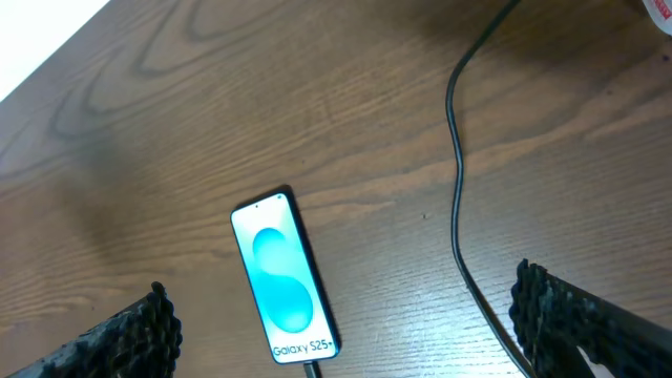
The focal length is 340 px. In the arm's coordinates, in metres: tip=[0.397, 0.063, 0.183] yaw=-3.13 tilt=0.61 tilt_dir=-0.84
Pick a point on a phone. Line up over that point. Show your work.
Phone: pixel (288, 292)
Going straight down, the gripper lands at: (435, 235)
Gap right in the picture ≈ -0.133 m
Gap up in the picture ≈ -0.060 m
Picture right, in the arm's axes = (cos(yaw), sin(yaw)) = (cos(-3.13), sin(-3.13)) = (-1.000, -0.012)
Picture up, in the arm's axes = (-sin(yaw), cos(yaw)) = (0.012, -1.000)
Move = gap right × picture right + gap up × picture up = -0.133 × (-1.000, -0.012) + (-0.060) × (0.012, -1.000) = (0.132, 0.062) m
New position = tip + move = (0.397, 0.063) + (0.132, 0.062) = (0.529, 0.125) m
Distance to move = √(0.132² + 0.062²) = 0.146 m
Lined up already (within 0.02 m)? 0.146 ≥ 0.02, so no
